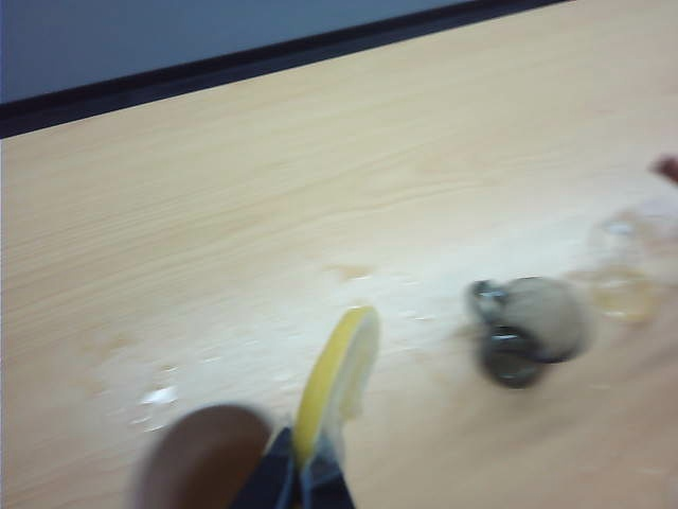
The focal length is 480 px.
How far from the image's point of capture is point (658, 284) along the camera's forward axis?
385mm

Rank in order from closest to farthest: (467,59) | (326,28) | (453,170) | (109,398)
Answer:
1. (109,398)
2. (453,170)
3. (467,59)
4. (326,28)

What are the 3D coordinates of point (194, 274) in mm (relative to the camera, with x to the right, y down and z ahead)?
(-123, 15, 384)

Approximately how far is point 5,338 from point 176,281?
0.124 metres

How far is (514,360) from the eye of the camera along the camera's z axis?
299mm

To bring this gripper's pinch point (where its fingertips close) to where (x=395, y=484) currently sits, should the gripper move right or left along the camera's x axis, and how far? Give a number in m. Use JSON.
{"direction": "right", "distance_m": 0.039}

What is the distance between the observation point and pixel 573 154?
0.465 metres

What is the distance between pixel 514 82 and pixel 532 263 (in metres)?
0.236

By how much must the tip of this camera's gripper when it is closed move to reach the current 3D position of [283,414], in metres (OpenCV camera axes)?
(-0.034, 0.069, 0.229)

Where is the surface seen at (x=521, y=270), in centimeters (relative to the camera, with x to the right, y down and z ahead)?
(14.1, 1.2, 39.0)

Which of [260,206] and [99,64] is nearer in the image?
[260,206]

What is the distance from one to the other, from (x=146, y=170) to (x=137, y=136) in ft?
0.162

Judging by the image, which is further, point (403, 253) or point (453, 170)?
point (453, 170)

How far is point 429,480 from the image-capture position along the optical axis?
30.3 centimetres

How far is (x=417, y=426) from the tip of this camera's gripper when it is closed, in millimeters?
245

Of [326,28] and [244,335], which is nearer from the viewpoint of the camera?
[244,335]

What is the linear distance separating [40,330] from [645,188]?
1.702 ft

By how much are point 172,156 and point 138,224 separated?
8.2 cm

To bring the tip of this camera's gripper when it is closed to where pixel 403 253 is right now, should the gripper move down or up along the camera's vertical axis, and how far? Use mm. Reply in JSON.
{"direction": "up", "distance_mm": 39}

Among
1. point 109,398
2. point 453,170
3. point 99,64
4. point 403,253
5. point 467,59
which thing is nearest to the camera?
point 109,398

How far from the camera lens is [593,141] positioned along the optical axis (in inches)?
18.68

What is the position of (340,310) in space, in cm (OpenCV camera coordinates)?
(-0.6, 4.2, 36.8)

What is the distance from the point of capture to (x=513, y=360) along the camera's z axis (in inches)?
11.78

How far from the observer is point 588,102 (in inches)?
19.99

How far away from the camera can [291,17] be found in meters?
1.543

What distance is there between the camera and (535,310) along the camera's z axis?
328mm

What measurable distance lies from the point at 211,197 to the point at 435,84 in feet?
0.890
